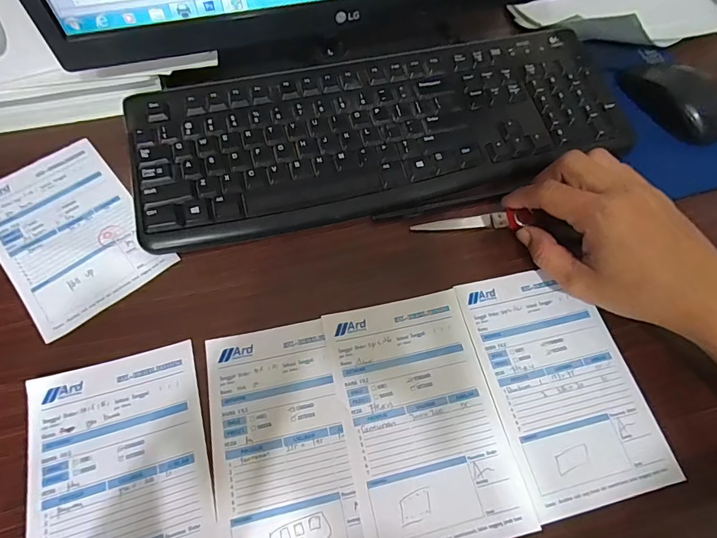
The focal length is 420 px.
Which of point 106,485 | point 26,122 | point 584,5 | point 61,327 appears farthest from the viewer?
point 584,5

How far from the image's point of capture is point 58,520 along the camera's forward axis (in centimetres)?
24.9

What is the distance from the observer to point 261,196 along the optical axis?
0.34m

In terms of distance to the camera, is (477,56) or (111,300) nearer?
(111,300)

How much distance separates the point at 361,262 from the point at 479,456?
0.16 meters

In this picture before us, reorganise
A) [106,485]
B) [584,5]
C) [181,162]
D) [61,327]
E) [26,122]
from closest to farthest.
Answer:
1. [106,485]
2. [61,327]
3. [181,162]
4. [26,122]
5. [584,5]

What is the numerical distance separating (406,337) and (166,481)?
0.596 ft

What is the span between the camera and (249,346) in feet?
0.99

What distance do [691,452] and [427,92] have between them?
1.191 ft

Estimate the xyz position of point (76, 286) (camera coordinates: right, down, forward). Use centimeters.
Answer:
(-21.3, 1.3, 31.6)

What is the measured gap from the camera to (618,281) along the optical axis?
0.28m

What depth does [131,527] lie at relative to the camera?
24.9 centimetres

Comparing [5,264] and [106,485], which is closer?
[106,485]

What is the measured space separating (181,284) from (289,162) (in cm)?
12.9

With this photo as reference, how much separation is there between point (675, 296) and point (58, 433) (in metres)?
0.40

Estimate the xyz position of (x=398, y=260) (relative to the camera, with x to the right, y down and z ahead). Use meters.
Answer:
(0.033, -0.007, 0.344)

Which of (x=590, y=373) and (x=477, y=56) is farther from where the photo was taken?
(x=477, y=56)

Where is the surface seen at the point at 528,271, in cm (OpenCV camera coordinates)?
(13.6, 0.2, 33.6)

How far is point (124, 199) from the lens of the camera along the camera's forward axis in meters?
0.35

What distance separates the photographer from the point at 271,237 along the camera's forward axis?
334mm

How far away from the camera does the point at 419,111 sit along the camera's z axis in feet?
1.23

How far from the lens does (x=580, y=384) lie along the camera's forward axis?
0.30m

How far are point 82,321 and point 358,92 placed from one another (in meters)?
0.29
